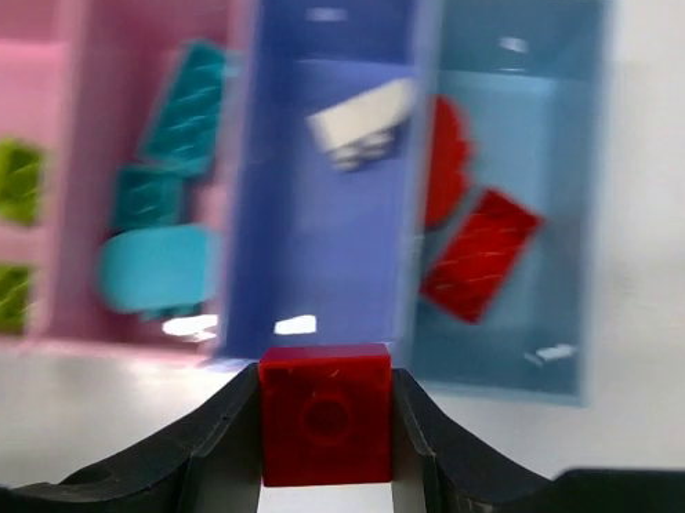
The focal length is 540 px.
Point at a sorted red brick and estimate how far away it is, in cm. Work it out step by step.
Pixel: (482, 253)
Opposite edges: (444, 310), (516, 203)
Apparent span = √((516 - 444)² + (310 - 203)²) = 129 px
Real span ≈ 6.4 cm
Depth = focal length × real span / apparent span = 540 × 6.4 / 129 = 26.8 cm
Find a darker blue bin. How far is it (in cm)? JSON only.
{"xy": [310, 247], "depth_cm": 28.7}
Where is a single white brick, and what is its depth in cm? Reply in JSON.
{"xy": [361, 122], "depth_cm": 25.6}
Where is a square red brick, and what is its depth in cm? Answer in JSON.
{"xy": [326, 433], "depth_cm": 12.7}
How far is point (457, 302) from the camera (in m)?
0.264
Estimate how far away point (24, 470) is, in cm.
29.0
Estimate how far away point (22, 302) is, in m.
0.272
